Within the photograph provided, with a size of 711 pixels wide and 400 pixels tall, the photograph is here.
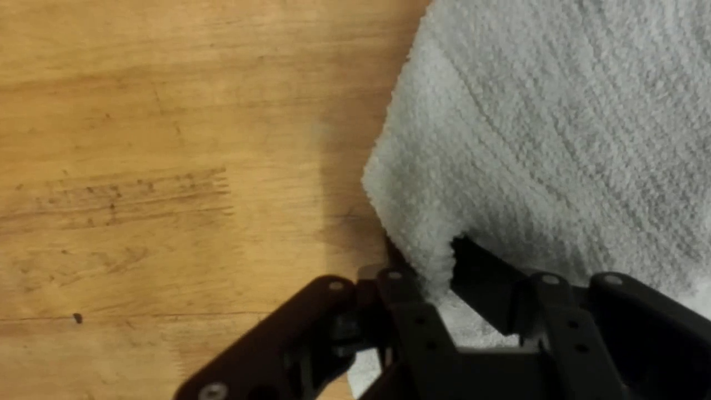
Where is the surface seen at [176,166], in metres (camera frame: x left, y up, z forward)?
(0.074, 0.015, 0.166)

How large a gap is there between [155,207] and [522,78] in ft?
0.50

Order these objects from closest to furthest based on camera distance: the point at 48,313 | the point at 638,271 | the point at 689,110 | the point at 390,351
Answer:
the point at 390,351 < the point at 689,110 < the point at 638,271 < the point at 48,313

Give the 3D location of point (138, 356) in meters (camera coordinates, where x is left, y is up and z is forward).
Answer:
(0.113, -0.079, 0.210)

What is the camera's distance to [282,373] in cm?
8.9

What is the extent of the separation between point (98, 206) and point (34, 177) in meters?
0.03

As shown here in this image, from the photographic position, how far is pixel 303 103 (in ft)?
0.49

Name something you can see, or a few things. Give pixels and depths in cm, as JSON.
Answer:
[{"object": "towel", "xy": [566, 111], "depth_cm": 13.4}]

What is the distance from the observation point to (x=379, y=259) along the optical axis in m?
0.17

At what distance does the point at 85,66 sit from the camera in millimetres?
154

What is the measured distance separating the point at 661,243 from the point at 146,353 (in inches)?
9.22

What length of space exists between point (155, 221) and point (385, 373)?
0.430 feet

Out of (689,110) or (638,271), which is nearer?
(689,110)

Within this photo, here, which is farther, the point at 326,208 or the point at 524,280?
the point at 326,208

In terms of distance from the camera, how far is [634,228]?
0.14 m

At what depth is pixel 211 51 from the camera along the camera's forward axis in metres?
0.15

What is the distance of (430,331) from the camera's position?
0.09 metres

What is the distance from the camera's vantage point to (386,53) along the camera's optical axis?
5.52 inches
